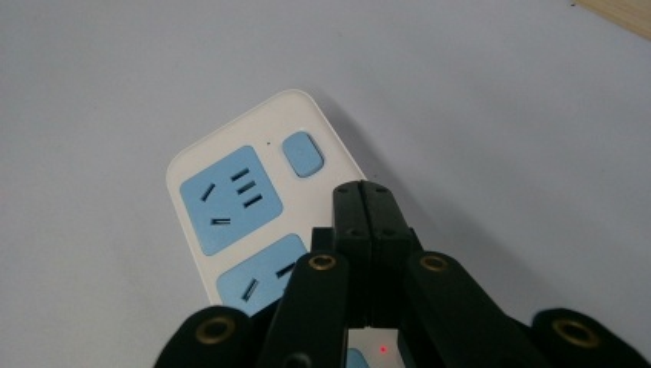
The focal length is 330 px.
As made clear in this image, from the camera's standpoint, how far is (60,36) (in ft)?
0.75

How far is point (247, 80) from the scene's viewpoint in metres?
0.18

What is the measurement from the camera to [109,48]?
214mm

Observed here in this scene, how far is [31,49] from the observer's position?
231 millimetres

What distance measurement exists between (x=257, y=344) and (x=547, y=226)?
12.0 cm

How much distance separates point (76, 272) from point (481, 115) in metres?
0.21

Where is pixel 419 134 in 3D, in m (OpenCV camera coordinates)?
(0.043, -0.023, 0.152)

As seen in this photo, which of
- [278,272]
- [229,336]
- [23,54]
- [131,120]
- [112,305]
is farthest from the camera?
[23,54]

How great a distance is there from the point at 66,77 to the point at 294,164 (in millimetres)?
189

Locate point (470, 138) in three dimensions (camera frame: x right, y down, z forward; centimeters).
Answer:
(6.4, -2.0, 14.6)

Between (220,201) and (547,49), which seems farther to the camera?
(547,49)

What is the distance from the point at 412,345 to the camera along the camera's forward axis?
69 millimetres

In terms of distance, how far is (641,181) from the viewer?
126mm

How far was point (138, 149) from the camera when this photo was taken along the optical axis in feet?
0.60

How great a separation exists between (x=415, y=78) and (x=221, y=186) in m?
0.10

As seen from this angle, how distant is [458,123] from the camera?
0.15m

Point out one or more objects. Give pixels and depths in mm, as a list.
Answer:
- small red light (383, 350): 80 mm
- blue rocker switch (303, 155): 126 mm
